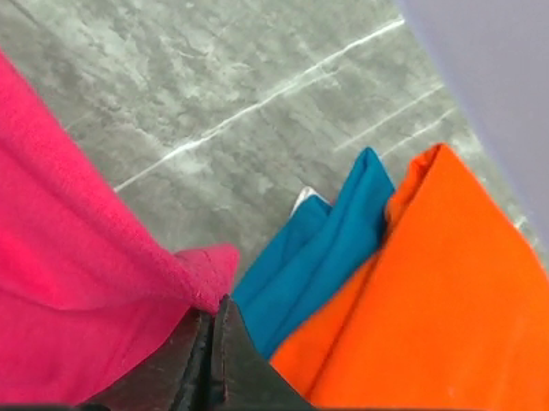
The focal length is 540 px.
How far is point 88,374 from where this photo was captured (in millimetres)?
196

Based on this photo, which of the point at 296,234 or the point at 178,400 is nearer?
the point at 178,400

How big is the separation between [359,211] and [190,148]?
3.25 inches

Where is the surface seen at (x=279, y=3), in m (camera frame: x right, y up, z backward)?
(0.002, 0.100, -0.276)

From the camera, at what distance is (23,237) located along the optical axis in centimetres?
17.7

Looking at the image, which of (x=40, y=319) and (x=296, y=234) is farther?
(x=296, y=234)

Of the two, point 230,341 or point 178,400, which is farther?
point 230,341

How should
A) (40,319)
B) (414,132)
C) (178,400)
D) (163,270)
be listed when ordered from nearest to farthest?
(178,400)
(163,270)
(40,319)
(414,132)

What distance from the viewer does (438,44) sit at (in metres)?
0.324

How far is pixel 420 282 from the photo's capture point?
21.5 cm

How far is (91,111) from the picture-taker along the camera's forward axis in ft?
0.743

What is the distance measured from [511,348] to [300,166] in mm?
131

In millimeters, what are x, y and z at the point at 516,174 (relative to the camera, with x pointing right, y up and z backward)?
(157, 19, -363)

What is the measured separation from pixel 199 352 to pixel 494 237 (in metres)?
0.178

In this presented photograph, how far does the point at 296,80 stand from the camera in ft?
0.921

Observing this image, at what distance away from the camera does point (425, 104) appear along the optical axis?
328mm

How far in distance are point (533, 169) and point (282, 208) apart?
0.581 feet

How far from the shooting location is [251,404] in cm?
7.7

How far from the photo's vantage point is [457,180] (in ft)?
0.774

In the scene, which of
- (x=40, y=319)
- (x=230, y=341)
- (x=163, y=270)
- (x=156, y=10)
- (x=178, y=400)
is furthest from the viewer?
(x=156, y=10)

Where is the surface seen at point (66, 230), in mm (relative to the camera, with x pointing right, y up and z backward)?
(-68, -8, -172)

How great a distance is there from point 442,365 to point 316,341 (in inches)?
2.29

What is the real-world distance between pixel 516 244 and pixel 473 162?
0.113 m
